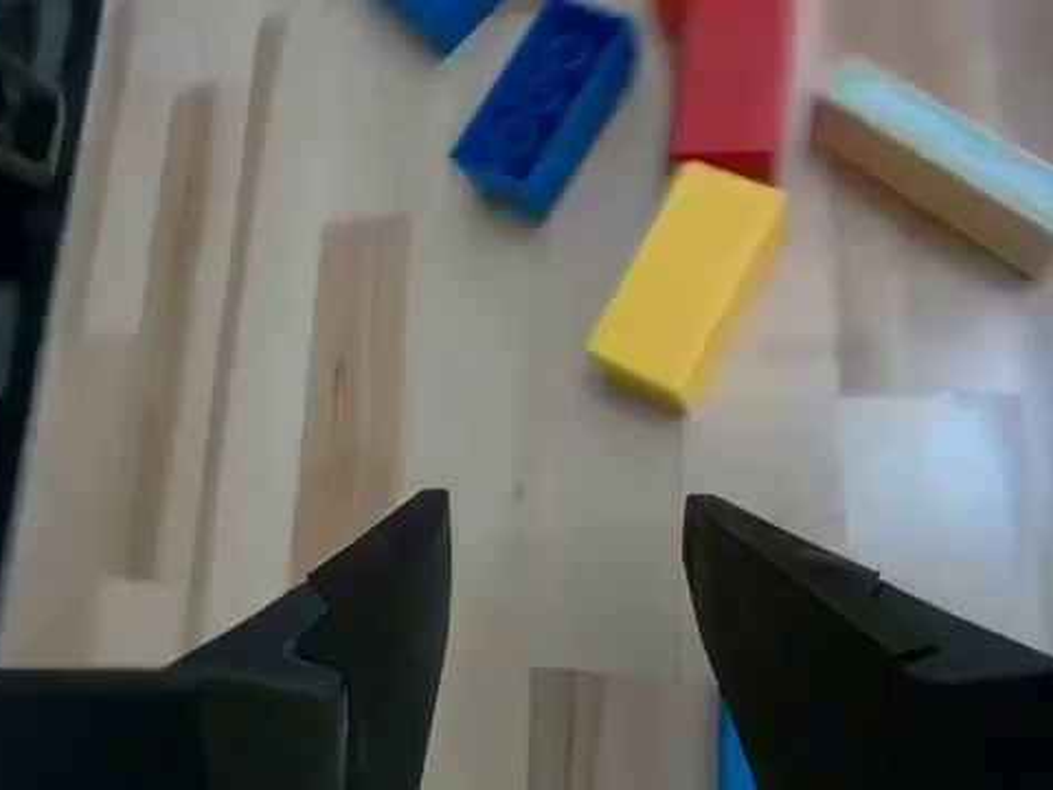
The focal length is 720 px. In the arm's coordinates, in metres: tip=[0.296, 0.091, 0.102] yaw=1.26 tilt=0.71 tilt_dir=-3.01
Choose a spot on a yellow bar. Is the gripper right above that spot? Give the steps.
Yellow bar: pixel (689, 279)
Spot straight below the gripper: (668, 558)
Error right in the image ≈ 0.014 m
Error up in the image ≈ 0.070 m
Image right, in the arm's axes = (cos(yaw), sin(yaw)) = (cos(1.26), sin(1.26)) = (0.306, 0.952)
Image up, in the arm's axes = (-sin(yaw), cos(yaw)) = (-0.952, 0.306)
Move = error right × image right + error up × image up = 0.014 × (0.306, 0.952) + 0.070 × (-0.952, 0.306) = (-0.062, 0.035) m
New position = tip + move = (0.296, 0.091) + (-0.062, 0.035) = (0.234, 0.126) m
Length of the move = √((-0.062)² + 0.035²) = 0.071 m
Lined up (within 0.02 m)? 0.071 ≥ 0.02, so no
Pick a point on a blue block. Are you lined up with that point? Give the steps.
Blue block: pixel (547, 108)
Spot straight below the gripper: (668, 558)
Error right in the image ≈ -0.025 m
Error up in the image ≈ 0.136 m
Image right, in the arm's axes = (cos(yaw), sin(yaw)) = (cos(1.26), sin(1.26)) = (0.306, 0.952)
Image up, in the arm's axes = (-sin(yaw), cos(yaw)) = (-0.952, 0.306)
Move = error right × image right + error up × image up = -0.025 × (0.306, 0.952) + 0.136 × (-0.952, 0.306) = (-0.137, 0.018) m
New position = tip + move = (0.296, 0.091) + (-0.137, 0.018) = (0.159, 0.109) m
Length of the move = √((-0.137)² + 0.018²) = 0.138 m
Lined up (within 0.02 m)? 0.138 ≥ 0.02, so no
